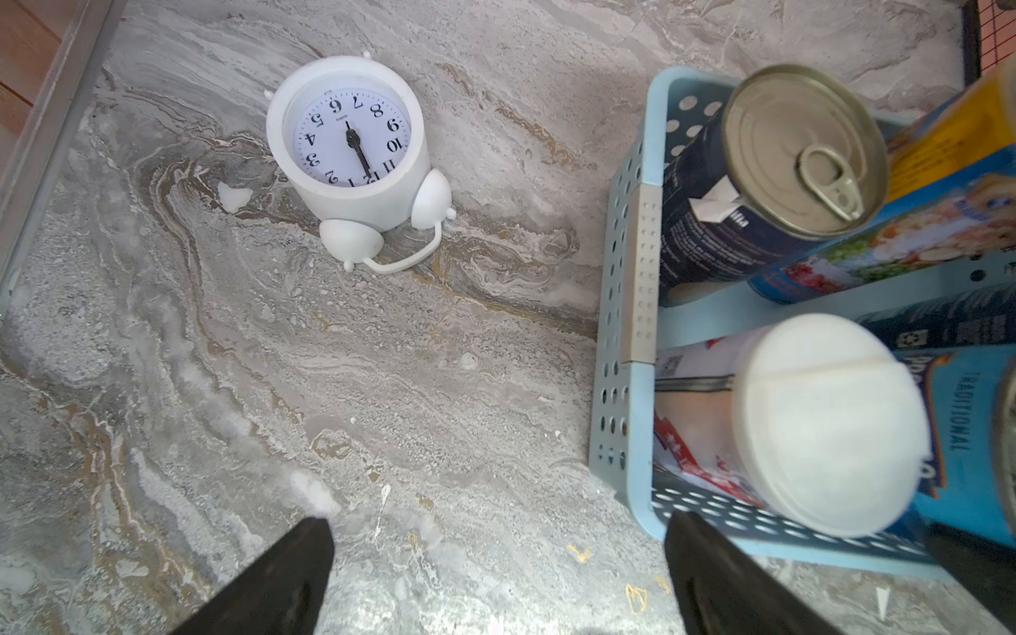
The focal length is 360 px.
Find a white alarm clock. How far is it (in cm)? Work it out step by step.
Location: (347, 139)
Opposite edges: (302, 198), (423, 128)
Apparent span = sqrt((423 - 302)^2 + (198 - 128)^2) = 140 px
Real span: about 7.7 cm
Depth = focal length * real span / apparent span = 360 * 7.7 / 140 = 19.8 cm
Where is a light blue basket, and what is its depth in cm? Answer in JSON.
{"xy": [640, 329], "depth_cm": 15.3}
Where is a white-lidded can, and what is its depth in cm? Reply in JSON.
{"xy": [791, 417], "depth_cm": 11.1}
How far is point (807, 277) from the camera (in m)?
0.21
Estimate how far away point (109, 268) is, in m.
0.21
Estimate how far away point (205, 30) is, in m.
0.24
